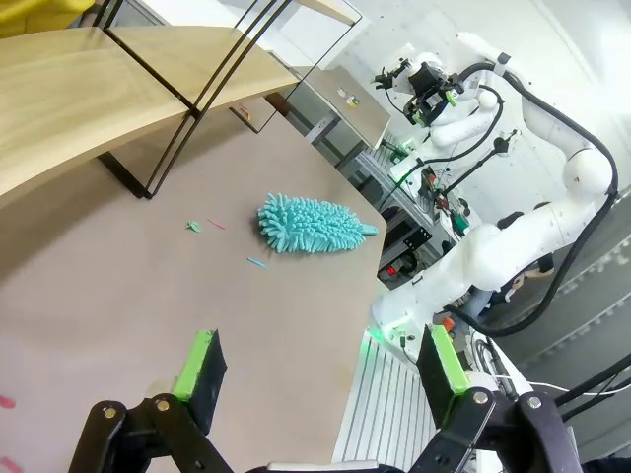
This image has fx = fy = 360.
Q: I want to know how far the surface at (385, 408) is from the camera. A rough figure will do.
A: Judging by eye, the surface at (385, 408) is 754 mm from the camera.
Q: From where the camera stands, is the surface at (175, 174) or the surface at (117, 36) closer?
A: Of the surface at (117, 36) and the surface at (175, 174), the one nearer the lens is the surface at (117, 36).
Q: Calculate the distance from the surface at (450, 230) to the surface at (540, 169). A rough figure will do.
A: The direct distance between the surface at (450, 230) and the surface at (540, 169) works out to 1572 mm.
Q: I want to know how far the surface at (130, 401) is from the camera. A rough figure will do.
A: The depth of the surface at (130, 401) is 301 mm.
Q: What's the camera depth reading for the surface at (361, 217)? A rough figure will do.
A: Judging by eye, the surface at (361, 217) is 931 mm from the camera.
